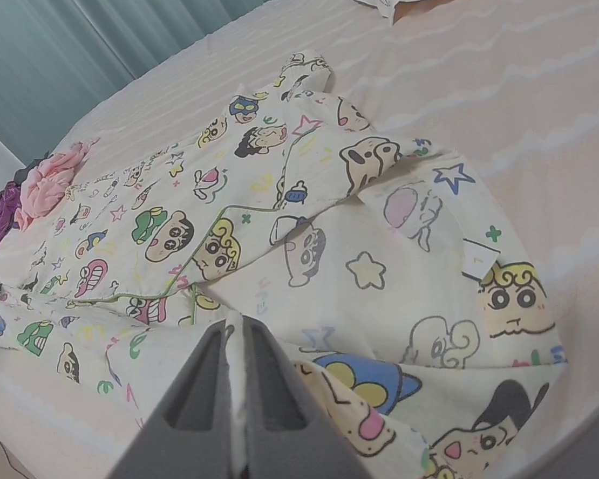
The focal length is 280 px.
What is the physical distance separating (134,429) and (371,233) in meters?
0.20

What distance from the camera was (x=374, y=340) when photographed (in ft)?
0.46

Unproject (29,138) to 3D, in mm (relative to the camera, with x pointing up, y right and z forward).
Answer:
(752, -2236, 1531)

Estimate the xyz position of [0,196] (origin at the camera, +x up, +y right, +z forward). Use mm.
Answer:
(86, -961, 574)

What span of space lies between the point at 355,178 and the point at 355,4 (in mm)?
477

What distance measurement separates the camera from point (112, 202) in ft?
1.12

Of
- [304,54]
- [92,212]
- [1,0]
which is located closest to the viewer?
[304,54]

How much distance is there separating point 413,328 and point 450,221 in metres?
0.06

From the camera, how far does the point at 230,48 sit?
0.61 meters

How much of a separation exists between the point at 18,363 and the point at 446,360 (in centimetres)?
40.7

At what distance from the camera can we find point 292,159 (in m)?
0.21

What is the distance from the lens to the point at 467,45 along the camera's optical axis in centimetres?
24.0

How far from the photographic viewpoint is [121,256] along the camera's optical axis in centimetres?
26.5

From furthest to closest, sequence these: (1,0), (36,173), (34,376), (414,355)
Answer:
(1,0) → (36,173) → (34,376) → (414,355)

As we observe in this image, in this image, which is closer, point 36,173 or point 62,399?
point 62,399

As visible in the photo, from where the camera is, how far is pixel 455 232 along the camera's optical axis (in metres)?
0.14

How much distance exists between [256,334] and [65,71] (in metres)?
2.15

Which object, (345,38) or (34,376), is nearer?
(34,376)

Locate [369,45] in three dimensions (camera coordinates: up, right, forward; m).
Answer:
(0.244, 0.105, 0.314)

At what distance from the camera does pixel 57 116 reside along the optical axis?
1.43 metres

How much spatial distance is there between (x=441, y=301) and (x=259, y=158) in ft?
0.66

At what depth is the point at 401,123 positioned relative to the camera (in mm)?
220

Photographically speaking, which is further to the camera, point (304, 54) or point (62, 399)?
point (304, 54)
